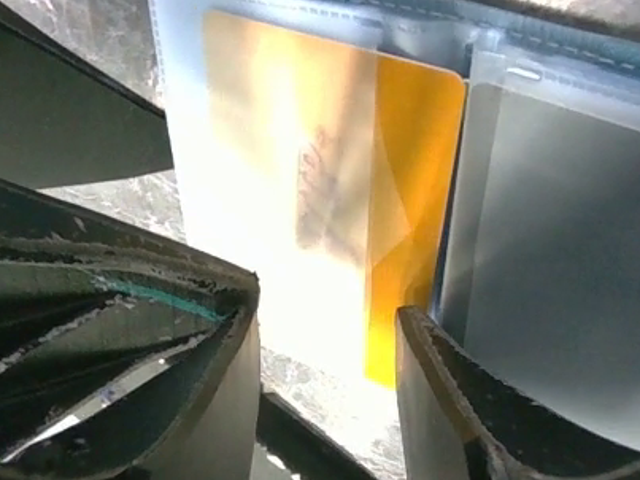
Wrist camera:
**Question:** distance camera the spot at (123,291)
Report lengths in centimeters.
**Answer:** Approximately 12.7 cm.

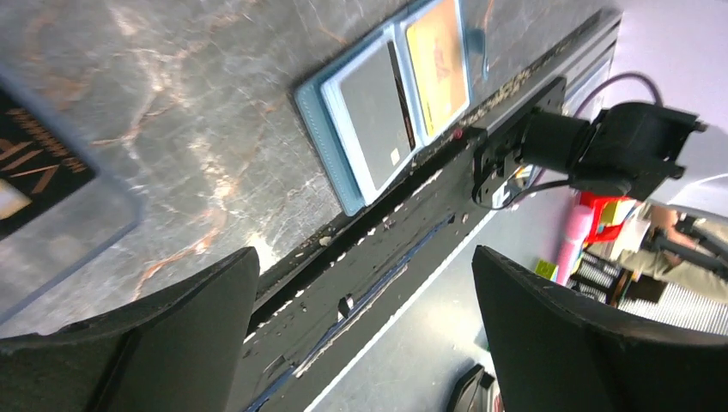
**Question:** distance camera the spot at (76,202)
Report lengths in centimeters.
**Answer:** Approximately 15.0 cm.

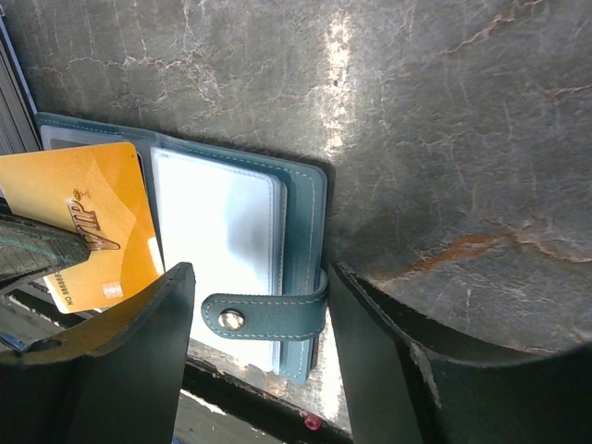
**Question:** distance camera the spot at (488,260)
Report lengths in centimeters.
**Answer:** Approximately 12.5 cm.

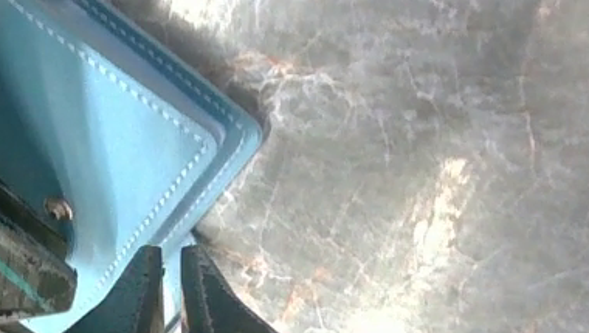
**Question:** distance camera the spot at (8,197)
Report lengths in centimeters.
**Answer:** Approximately 16.1 cm.

